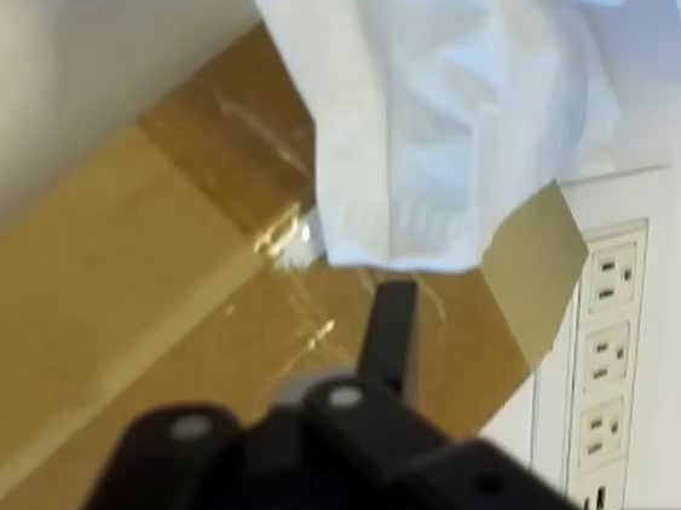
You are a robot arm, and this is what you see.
Of the surface at 590,168 and the surface at 508,64, the one in front from the camera's view is the surface at 508,64.
From where the picture was taken, the surface at 309,303 is about 225 mm away.
The depth of the surface at 6,93 is 233 mm.
